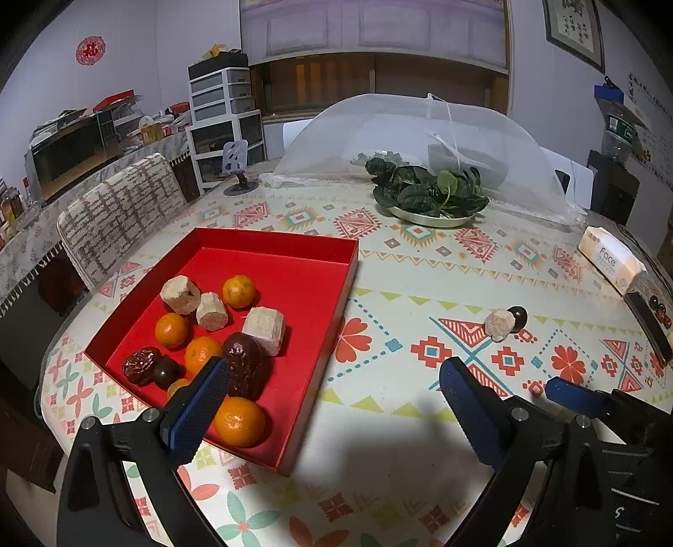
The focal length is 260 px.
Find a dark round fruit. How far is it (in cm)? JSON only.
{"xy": [167, 371], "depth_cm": 17.1}
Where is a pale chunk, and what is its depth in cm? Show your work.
Pixel: (265, 323)
Endpoints: (245, 321), (283, 336)
Size in pixels = √((283 - 245)² + (336 - 321)²) = 41 px
Actual size ≈ 3.3 cm
Distance = focal length · actual size / size in pixels = 260 · 3.3 / 41 = 20.9 cm
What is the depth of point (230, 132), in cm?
118.6
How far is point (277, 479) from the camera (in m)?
0.134
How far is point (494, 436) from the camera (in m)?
0.059
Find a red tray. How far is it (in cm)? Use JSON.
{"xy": [302, 276], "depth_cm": 28.7}
